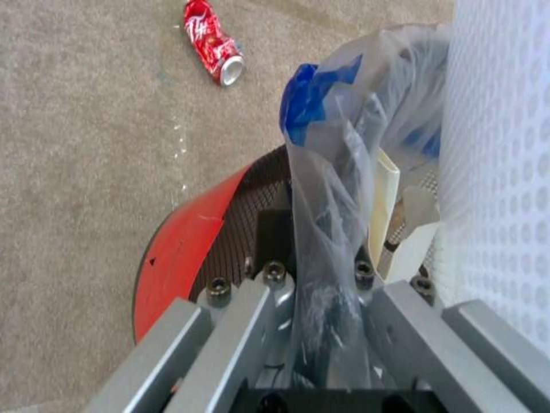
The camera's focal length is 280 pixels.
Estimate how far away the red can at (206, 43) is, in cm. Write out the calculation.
Physical size ≈ 5.8 cm
Edge pixels: (196, 51), (223, 33)
Size in pixels = √((223 − 196)² + (51 − 33)²) = 32 px
Distance = focal length × physical size / size in pixels = 280 × 5.8 / 32 = 50.8 cm
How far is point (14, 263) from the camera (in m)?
0.351
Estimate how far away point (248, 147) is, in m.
0.534
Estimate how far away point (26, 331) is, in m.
0.337
